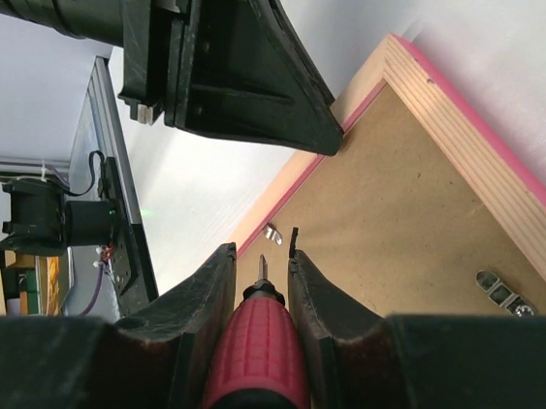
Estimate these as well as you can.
Say whether point (226, 374) is located less than 0.13 metres from the camera that shot this. Reply YES or NO.
YES

So which is further, point (72, 142) or point (98, 33)?
point (72, 142)

How much distance separates the camera from point (341, 306)? Answer in m. Digits only.
0.086

Range to point (369, 183)? Answer in m. Digits only.
0.187

I want to know how far point (502, 29) is from the camera. Answer in m. Digits only.
0.151

how far apart point (502, 29) and point (72, 142)
Answer in m. Digits only.
0.819

Roughly how far is point (341, 306) from point (98, 33) in the actual scene? Answer in m. Digits only.
0.154

So is point (293, 320) further from the camera than 0.17 metres, would you say? Reply YES or NO.
NO

